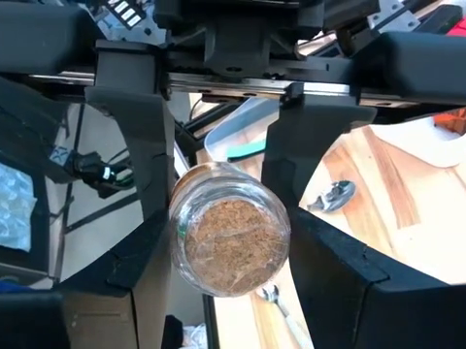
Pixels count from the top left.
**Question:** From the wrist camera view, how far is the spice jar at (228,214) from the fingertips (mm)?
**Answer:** 15 millimeters.

